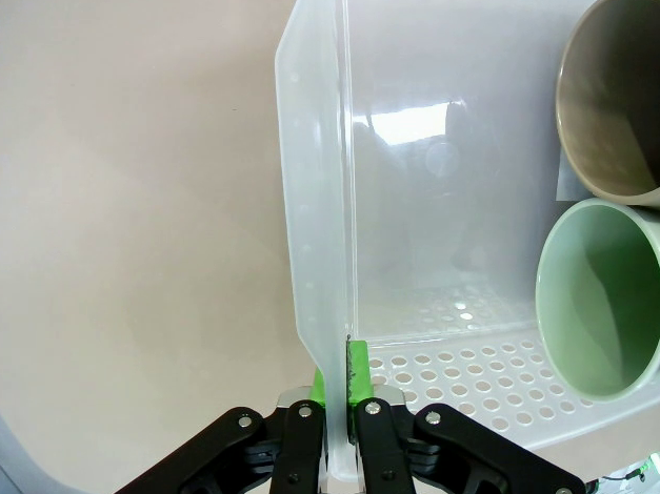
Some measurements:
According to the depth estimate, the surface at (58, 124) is 17.7 centimetres from the camera.
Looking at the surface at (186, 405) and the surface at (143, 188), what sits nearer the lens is the surface at (143, 188).
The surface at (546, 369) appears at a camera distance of 18.2 centimetres.
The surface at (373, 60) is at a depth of 17.0 centimetres.
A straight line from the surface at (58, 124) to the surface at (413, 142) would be 20.2 centimetres long.
